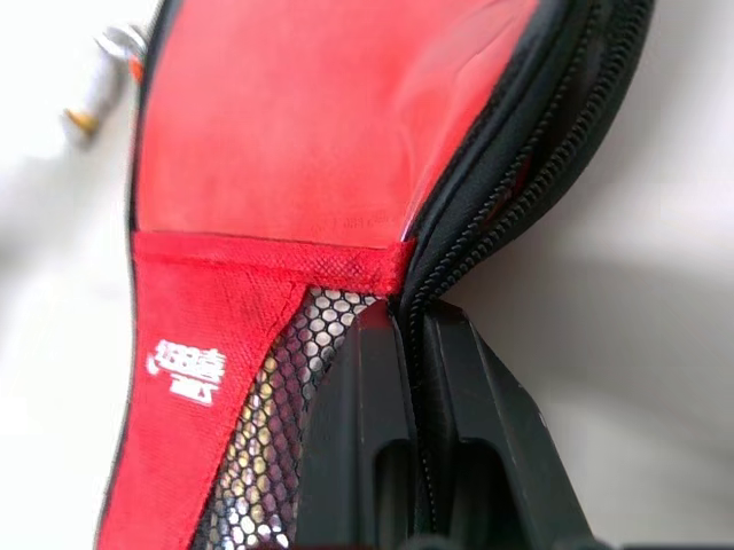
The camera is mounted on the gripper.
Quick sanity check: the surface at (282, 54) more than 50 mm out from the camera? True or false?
true

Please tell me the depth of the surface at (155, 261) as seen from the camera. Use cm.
Approximately 15.3 cm.

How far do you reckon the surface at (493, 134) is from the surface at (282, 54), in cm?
Roughly 8.2 cm.

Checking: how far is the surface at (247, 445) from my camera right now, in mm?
It's 115 mm away.

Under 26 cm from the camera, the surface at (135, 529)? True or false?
true

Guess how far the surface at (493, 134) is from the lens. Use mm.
I'd say 75 mm.

